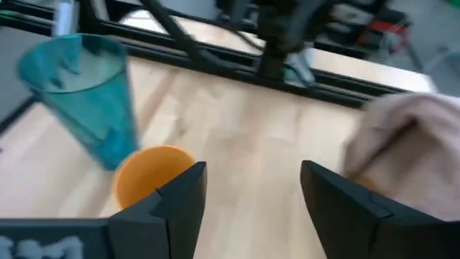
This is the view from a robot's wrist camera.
**Question:** How far do the arm's fingertips sit from the small orange cup?
Options: 27.0 cm | 48.7 cm | 8.3 cm | 15.0 cm
**Answer:** 15.0 cm

